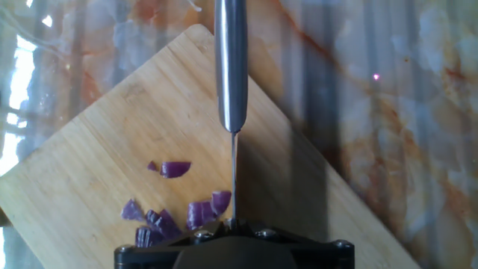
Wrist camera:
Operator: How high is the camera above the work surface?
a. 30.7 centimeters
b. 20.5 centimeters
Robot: a. 30.7 centimeters
